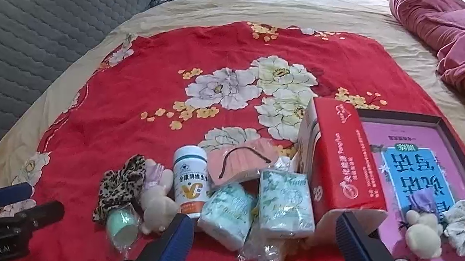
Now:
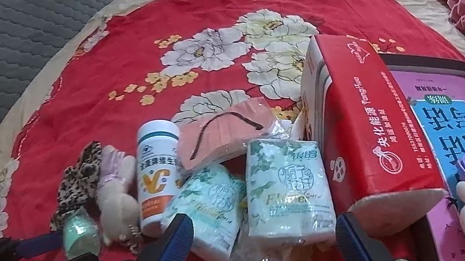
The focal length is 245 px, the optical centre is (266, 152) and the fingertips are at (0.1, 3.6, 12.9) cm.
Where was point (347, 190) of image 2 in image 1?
[322, 206]
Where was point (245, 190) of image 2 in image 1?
[256, 202]
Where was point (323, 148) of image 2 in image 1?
[310, 178]
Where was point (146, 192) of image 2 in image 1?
[184, 197]
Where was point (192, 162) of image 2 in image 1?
[220, 180]
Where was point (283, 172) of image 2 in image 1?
[283, 192]
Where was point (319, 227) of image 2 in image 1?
[303, 226]
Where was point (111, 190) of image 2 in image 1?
[155, 193]
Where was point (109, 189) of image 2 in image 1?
[153, 192]
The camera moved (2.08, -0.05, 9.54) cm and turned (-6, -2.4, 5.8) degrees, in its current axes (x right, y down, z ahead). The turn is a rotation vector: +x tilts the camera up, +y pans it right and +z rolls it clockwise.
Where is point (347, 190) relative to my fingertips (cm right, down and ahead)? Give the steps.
Match in image 1: (322, 206)
Lens distortion: too large to triangulate
Estimated depth ≈ 13.8 cm
Right of the camera ≈ 4.8 cm
Down from the camera ≈ 2.3 cm
Offset = (right, down, depth) − fingertips = (4.8, 2.3, 13.8) − (0.1, 3.6, 12.9) = (4.7, -1.3, 0.9) cm
Between the fingers? maybe
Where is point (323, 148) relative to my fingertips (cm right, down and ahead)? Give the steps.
Match in image 1: (310, 178)
Lens distortion: small
Without the rotation = (310, 178) rotated by (6, 2.4, -5.8) degrees = (322, 147)
Parallax in x = 322 − 323 = -1 px, too small to triangulate
Estimated depth ≈ 18.1 cm
Right of the camera = (x − centre x) × depth ÷ focal length = (323 − 266) × 18.1 ÷ 245 = 4.2 cm
Down from the camera = (y − centre y) × depth ÷ focal length = (148 − 152) × 18.1 ÷ 245 = -0.3 cm
Offset = (right, down, depth) − fingertips = (4.2, -0.3, 18.1) − (0.1, 3.6, 12.9) = (4.1, -3.9, 5.2) cm
Between the fingers? no
